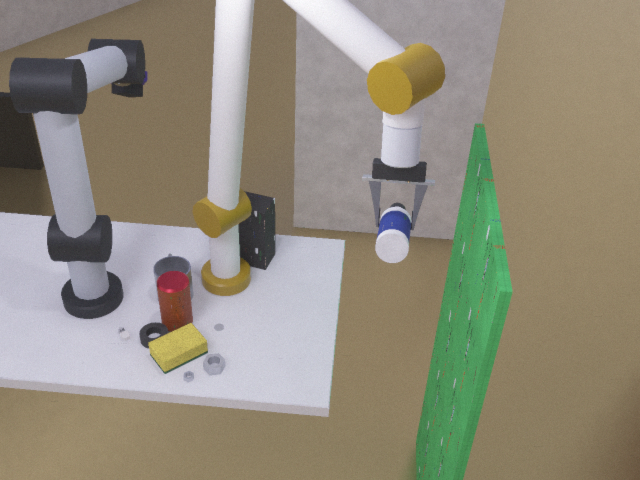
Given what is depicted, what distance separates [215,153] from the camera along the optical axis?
1.452m

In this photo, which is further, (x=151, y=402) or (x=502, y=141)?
(x=502, y=141)

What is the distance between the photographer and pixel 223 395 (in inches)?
57.25

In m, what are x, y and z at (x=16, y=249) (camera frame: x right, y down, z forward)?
(-0.720, 0.023, 1.774)

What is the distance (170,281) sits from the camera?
152.4 cm

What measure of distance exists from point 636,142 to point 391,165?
3026 millimetres

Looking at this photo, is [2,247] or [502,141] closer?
[2,247]

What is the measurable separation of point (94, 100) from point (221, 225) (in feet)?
8.866

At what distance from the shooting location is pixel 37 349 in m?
1.531

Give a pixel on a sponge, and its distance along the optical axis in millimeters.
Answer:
(178, 348), 1496 millimeters

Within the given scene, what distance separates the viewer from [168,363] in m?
1.478

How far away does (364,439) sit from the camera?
7.648 feet

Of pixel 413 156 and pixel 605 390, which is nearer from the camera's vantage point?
pixel 413 156

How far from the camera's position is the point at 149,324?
5.151 ft

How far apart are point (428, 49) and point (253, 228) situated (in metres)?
0.670

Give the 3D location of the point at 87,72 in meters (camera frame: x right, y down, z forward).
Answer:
(-0.440, -0.317, 1.415)

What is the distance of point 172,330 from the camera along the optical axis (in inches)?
61.91

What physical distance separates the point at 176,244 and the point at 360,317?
1.100 metres
